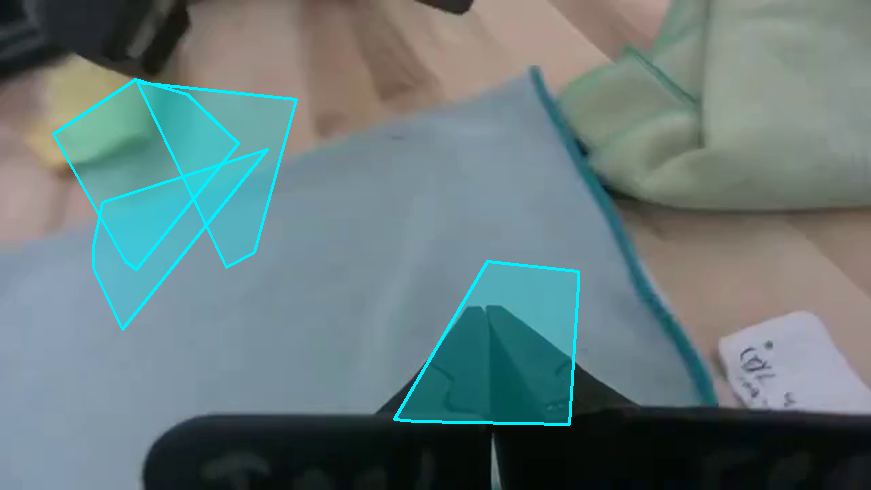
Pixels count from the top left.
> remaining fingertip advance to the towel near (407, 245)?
The towel near (407, 245) is 3.9 in ahead.
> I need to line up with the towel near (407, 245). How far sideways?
Roughly 1.0 in left.
